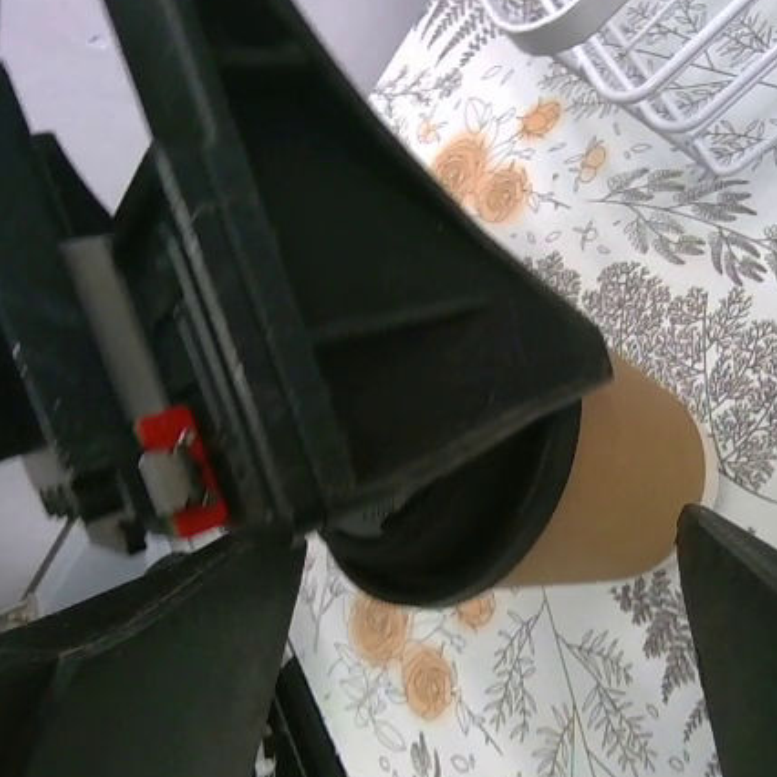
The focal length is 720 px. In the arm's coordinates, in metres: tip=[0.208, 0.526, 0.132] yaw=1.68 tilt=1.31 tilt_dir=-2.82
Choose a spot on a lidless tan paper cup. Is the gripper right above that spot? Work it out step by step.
Lidless tan paper cup: pixel (646, 460)
Going straight down, the gripper lands at: (488, 525)
Error right in the picture: about 0.012 m
Error up in the picture: about 0.025 m
Picture right, in the arm's axes = (cos(yaw), sin(yaw)) = (cos(1.68), sin(1.68)) = (-0.109, 0.994)
Picture up, in the arm's axes = (-sin(yaw), cos(yaw)) = (-0.994, -0.109)
Move = error right * picture right + error up * picture up = 0.012 * (-0.109, 0.994) + 0.025 * (-0.994, -0.109) = (-0.026, 0.009) m
Goal = tip + move = (0.208, 0.526) + (-0.026, 0.009) = (0.182, 0.535) m
Distance to move = sqrt((-0.026)^2 + 0.009^2) = 0.028 m
Lined up (within 0.02 m)? 0.028 >= 0.02, so no
